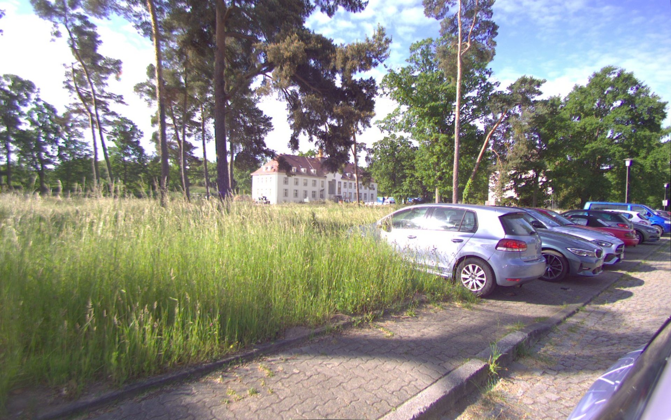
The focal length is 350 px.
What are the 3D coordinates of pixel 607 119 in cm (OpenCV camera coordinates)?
(4803, -1440, 6021)

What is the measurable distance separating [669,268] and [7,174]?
100 meters

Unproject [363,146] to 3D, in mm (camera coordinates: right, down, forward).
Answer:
(6105, -10555, 64119)

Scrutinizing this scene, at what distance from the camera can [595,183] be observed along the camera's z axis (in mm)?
61076

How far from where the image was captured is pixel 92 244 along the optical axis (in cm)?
353

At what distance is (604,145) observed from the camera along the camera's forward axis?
6003 cm

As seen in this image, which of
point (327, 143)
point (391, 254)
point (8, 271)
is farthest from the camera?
point (327, 143)

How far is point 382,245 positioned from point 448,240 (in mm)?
1297

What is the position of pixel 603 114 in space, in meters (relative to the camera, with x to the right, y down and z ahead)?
(52.72, -16.95, 67.18)

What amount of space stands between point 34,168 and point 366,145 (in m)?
73.0

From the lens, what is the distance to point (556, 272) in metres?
7.02

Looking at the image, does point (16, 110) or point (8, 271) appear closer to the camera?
point (8, 271)

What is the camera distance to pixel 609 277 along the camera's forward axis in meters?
7.61

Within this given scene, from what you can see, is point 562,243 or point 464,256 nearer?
point 464,256

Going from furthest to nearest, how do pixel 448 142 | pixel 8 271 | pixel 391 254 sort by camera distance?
1. pixel 448 142
2. pixel 391 254
3. pixel 8 271

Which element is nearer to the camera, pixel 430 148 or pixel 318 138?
pixel 318 138

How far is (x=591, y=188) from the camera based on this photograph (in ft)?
200

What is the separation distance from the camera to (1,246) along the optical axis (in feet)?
10.2

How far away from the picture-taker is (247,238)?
4.11m

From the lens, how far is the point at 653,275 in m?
8.20

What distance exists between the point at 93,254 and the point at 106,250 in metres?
0.15

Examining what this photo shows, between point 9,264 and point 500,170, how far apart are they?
56.4m

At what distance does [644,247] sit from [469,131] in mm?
42481
